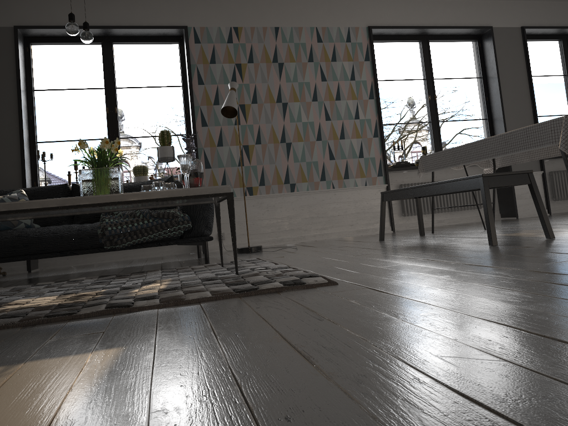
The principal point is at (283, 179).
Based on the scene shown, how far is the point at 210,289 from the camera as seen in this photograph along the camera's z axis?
2091 mm

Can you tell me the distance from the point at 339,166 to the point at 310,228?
833 millimetres

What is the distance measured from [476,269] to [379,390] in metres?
1.49

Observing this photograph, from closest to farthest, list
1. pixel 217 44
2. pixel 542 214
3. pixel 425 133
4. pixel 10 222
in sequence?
pixel 542 214, pixel 10 222, pixel 217 44, pixel 425 133

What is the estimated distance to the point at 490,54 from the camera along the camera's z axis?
6.72m

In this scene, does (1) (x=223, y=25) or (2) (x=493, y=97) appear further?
(2) (x=493, y=97)

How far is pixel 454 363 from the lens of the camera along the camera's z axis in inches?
35.5

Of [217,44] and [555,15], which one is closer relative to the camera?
[217,44]

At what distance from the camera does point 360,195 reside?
6007 mm

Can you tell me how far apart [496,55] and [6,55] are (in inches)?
238

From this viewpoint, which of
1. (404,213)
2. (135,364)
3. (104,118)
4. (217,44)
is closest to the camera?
(135,364)

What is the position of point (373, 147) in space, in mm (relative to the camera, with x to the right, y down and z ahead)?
(1110, -394, 6118)

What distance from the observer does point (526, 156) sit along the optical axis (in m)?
4.66

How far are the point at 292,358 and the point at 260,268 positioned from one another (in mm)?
1765

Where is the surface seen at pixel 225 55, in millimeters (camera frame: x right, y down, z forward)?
(-691, -1460, 5791)

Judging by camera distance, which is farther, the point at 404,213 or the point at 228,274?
the point at 404,213

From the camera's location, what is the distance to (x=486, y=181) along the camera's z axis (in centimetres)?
315

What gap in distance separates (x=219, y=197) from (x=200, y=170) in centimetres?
37

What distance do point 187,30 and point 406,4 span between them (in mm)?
2877

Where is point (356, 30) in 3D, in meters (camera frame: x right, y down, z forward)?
(0.92, -1.89, 6.23)

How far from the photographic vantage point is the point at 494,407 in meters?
0.69

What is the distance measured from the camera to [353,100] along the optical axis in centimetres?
612

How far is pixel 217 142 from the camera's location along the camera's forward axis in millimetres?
5663
